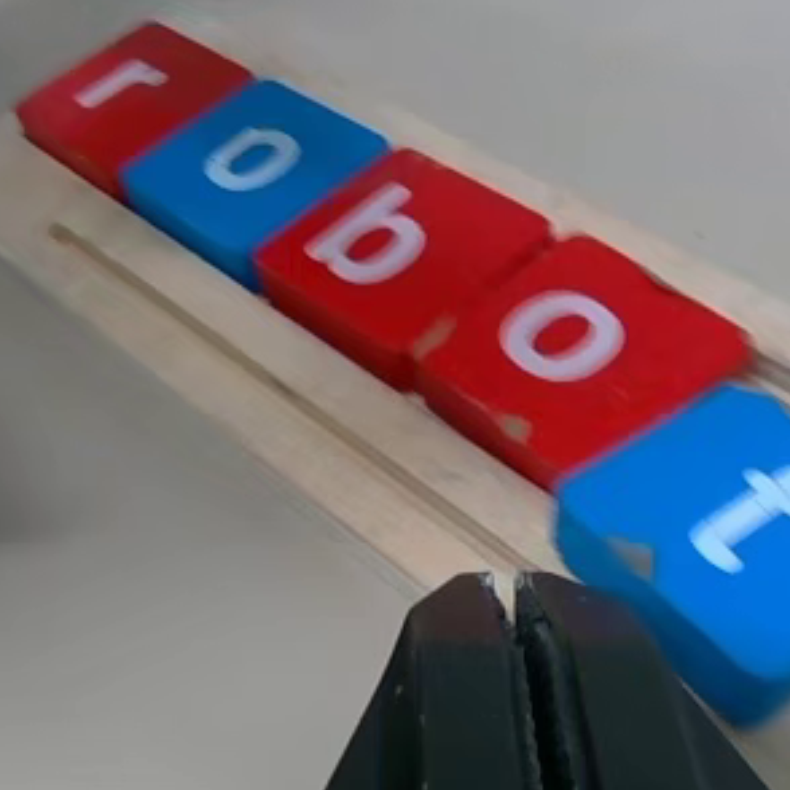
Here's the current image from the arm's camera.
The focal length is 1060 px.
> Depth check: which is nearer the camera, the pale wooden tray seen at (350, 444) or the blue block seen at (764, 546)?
The blue block.
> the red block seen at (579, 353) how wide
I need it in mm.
32 mm.
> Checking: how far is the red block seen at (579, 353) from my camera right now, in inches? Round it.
5 in.
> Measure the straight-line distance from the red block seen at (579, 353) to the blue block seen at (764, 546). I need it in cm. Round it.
3 cm.
